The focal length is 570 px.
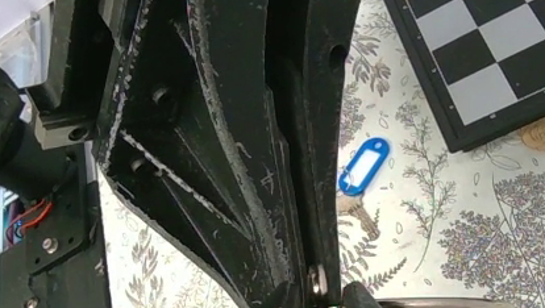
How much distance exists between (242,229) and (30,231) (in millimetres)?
452

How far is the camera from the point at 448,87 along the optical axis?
0.384 m

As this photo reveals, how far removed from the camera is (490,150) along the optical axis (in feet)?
1.198

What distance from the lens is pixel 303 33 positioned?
0.469ft

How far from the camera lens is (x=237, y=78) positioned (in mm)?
136

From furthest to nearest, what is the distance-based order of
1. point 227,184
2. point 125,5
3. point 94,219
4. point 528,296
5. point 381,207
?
1. point 94,219
2. point 381,207
3. point 528,296
4. point 227,184
5. point 125,5

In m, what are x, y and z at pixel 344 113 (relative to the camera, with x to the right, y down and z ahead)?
(0.056, -0.030, 0.444)

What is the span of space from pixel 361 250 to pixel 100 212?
264mm

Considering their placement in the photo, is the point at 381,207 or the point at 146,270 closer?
the point at 381,207

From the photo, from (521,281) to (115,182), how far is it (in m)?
0.244

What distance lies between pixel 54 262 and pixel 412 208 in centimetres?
32.6

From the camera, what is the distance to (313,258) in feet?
0.512

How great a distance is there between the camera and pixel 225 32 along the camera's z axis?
0.130m

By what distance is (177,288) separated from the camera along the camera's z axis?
43.7 cm

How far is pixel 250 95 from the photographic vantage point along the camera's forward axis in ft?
0.455

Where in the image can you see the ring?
(431, 304)

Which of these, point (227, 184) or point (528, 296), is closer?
point (227, 184)

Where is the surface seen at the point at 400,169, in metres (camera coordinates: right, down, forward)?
(0.090, 0.011, 0.393)
